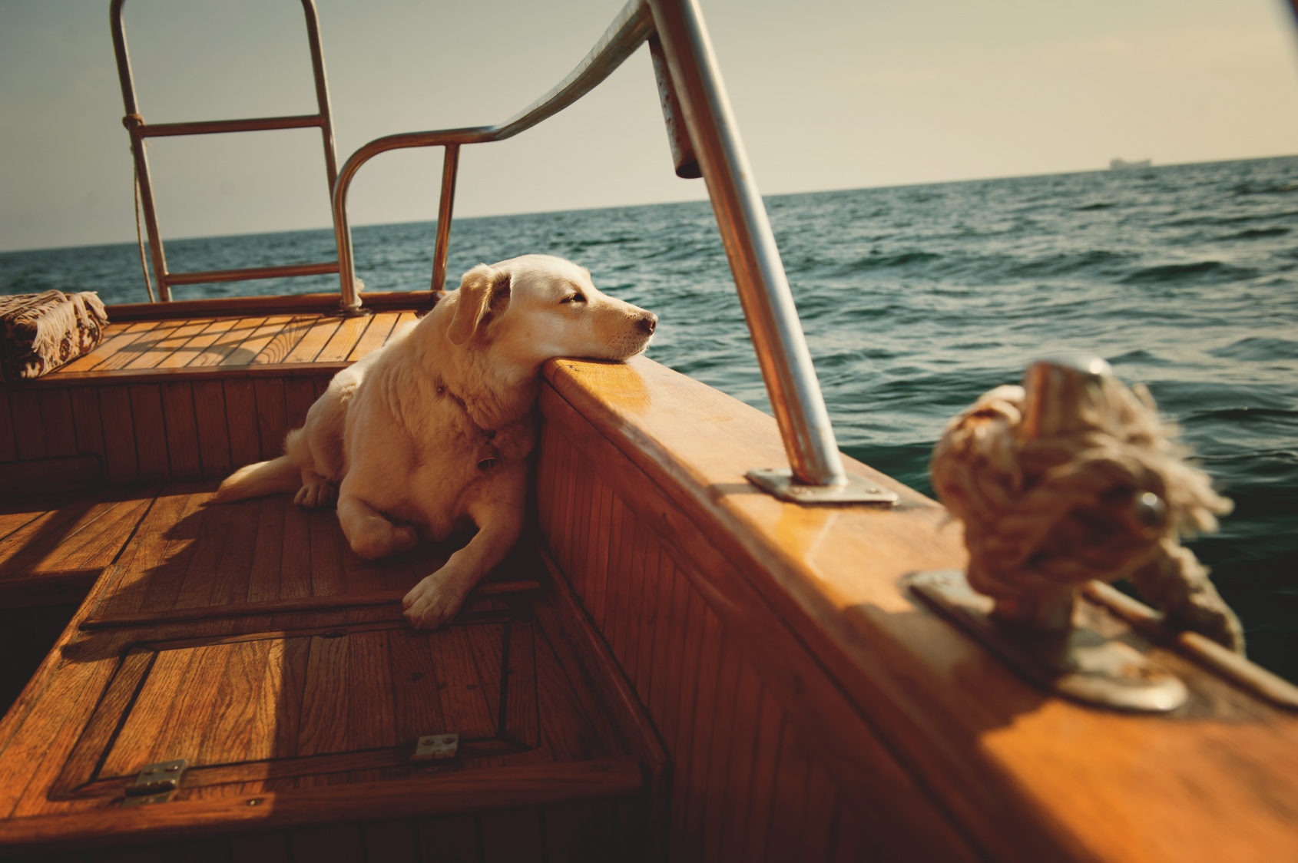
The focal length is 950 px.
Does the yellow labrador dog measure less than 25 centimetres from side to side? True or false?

False

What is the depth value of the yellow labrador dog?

Roughly 149.0 centimetres from the viewpoint.

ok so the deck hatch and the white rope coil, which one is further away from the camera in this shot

The deck hatch, I'd say.

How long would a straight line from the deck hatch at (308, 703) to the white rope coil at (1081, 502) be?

Best guess: 91.8 centimetres.

